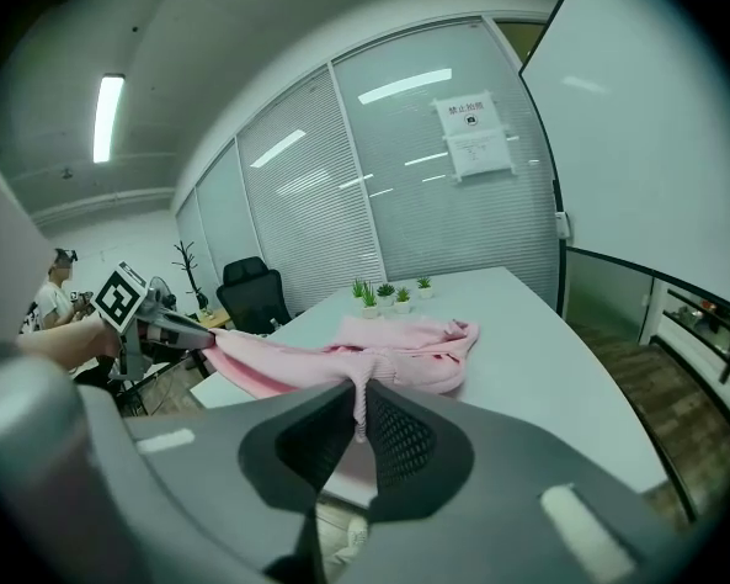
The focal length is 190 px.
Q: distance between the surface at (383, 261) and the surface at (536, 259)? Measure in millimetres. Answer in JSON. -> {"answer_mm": 905}
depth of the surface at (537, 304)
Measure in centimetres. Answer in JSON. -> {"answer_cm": 42.8}
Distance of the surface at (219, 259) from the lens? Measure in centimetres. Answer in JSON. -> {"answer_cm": 194.1}
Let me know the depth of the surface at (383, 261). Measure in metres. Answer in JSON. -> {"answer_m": 1.162}
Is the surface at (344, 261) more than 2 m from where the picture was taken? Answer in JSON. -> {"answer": false}
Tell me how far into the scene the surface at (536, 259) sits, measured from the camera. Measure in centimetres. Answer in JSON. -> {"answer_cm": 81.5}
